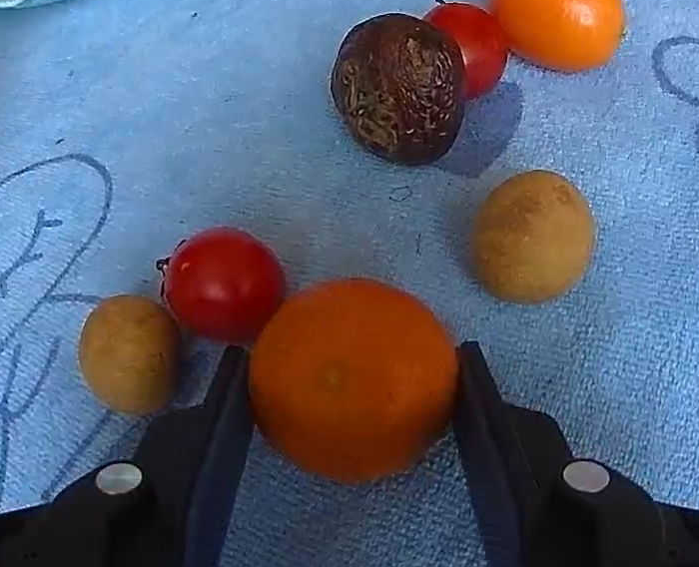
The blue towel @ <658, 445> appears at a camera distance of 11 centimeters.
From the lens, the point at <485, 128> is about 16 centimeters away.
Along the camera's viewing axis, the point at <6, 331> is 16 centimeters out.
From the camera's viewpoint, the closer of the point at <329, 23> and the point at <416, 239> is the point at <416, 239>.
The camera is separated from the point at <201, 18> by 22 centimeters.
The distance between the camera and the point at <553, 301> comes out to 13 centimeters.
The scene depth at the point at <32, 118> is 21 centimeters.
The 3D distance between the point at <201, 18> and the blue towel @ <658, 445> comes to 21 centimeters.
